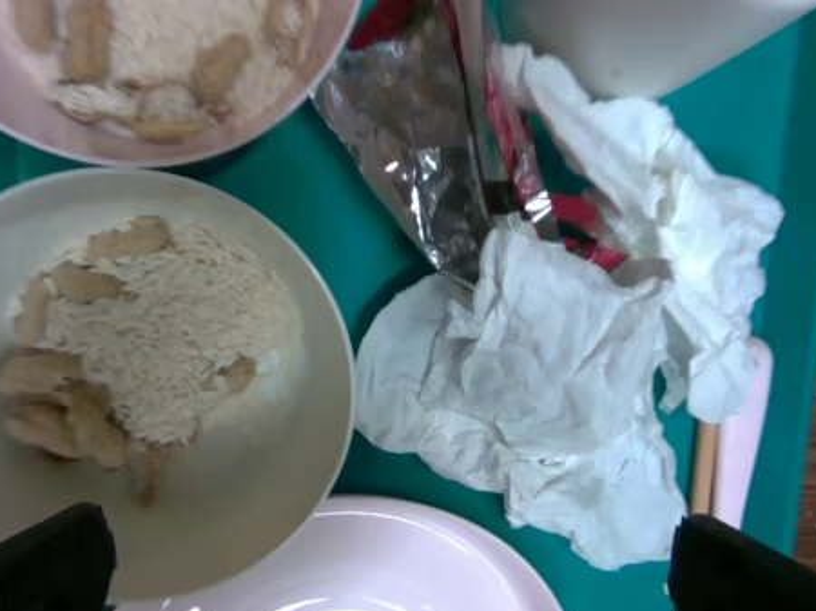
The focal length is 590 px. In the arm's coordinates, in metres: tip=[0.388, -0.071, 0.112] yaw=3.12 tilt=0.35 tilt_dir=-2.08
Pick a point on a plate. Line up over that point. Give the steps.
Plate: pixel (394, 579)
Where the gripper would land: (345, 409)
Offset right in the picture ≈ 0.023 m
Offset up in the picture ≈ -0.081 m
Picture right, in the arm's axes = (cos(yaw), sin(yaw)) = (cos(3.12), sin(3.12)) = (-1.000, 0.022)
Picture up, in the arm's axes = (-sin(yaw), cos(yaw)) = (-0.022, -1.000)
Move = offset right · picture right + offset up · picture up = 0.023 · (-1.000, 0.022) + (-0.081) · (-0.022, -1.000) = (-0.021, 0.082) m
New position = tip + move = (0.388, -0.071) + (-0.021, 0.082) = (0.367, 0.011) m
Distance to move = √((-0.021)² + 0.082²) = 0.085 m
Lined up before moving (within 0.02 m)? 0.085 ≥ 0.02, so no
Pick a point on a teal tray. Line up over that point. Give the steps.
Teal tray: pixel (764, 111)
Where the gripper would land: (345, 409)
Offset right in the picture ≈ 0.162 m
Offset up in the picture ≈ 0.098 m
Picture right, in the arm's axes = (cos(yaw), sin(yaw)) = (cos(3.12), sin(3.12)) = (-1.000, 0.022)
Picture up, in the arm's axes = (-sin(yaw), cos(yaw)) = (-0.022, -1.000)
Move = offset right · picture right + offset up · picture up = 0.162 · (-1.000, 0.022) + 0.098 · (-0.022, -1.000) = (-0.164, -0.094) m
New position = tip + move = (0.388, -0.071) + (-0.164, -0.094) = (0.224, -0.165) m
Distance to move = √((-0.164)² + (-0.094)²) = 0.189 m
Lined up before moving (within 0.02 m)? 0.189 ≥ 0.02, so no
